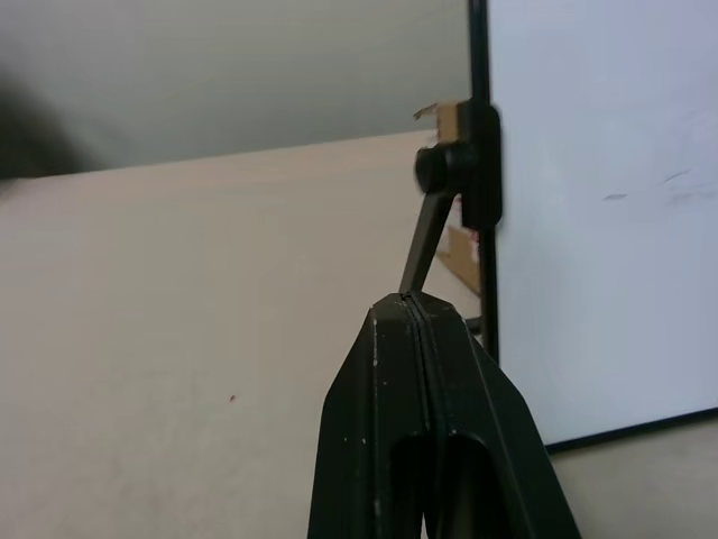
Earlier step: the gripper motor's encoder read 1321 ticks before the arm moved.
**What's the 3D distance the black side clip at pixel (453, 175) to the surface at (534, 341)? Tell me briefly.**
Roughly 2.4 inches in a straight line.

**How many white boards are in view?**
There is one white board.

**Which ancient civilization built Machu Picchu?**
Machu Picchu was built by the Inca.

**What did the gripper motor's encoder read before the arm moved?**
1321 ticks

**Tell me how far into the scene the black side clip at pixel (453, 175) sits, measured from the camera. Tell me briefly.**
Close to 4.9 inches.

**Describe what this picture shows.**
A black gripper points toward a black clamp-like part on the edge of a white board, with a pale surface and some brown cardboard behind it.

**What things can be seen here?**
Black gripper, white board with black frame, black clamp, brown cardboard

